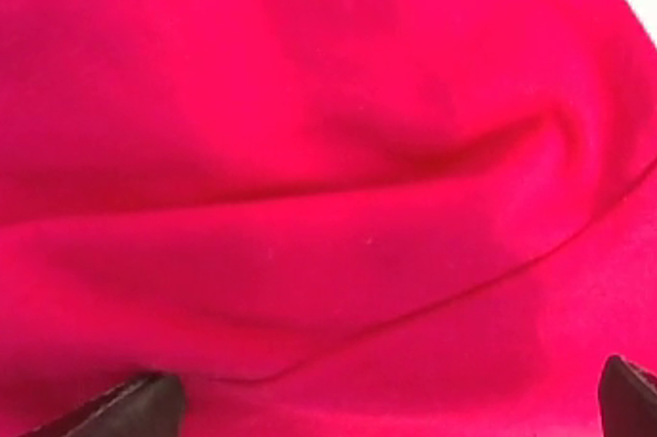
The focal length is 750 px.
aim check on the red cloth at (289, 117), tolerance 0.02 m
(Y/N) N
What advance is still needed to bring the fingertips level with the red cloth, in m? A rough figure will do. 0.03 m
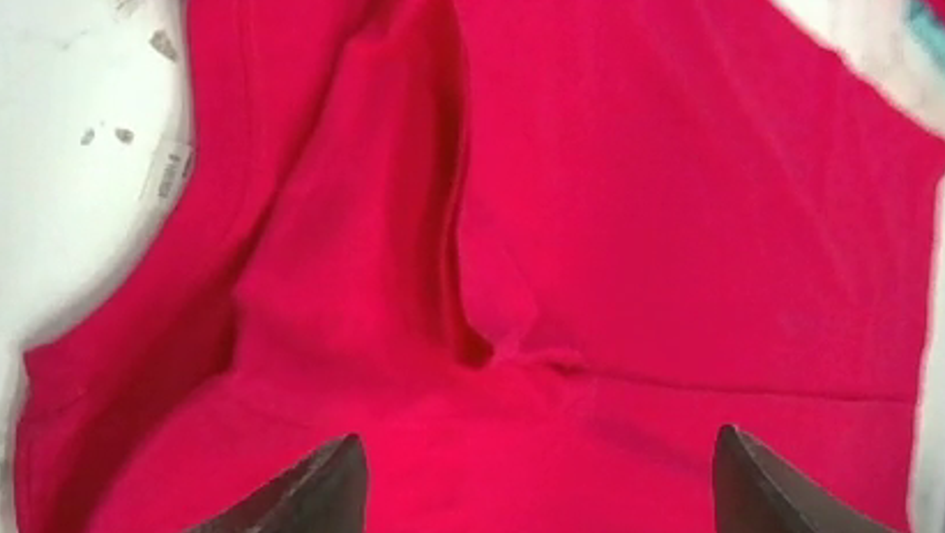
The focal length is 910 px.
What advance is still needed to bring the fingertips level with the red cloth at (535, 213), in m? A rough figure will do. 0.23 m
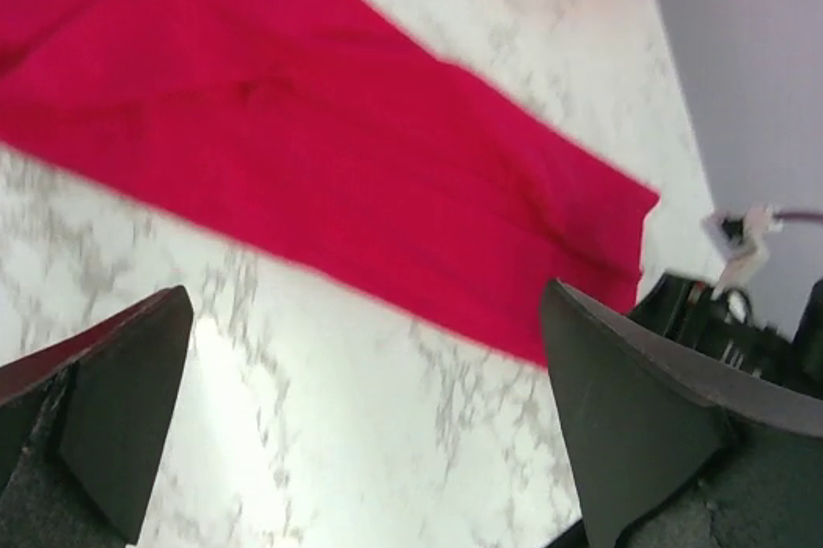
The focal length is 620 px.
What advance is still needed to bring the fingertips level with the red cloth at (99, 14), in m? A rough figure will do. 0.26 m
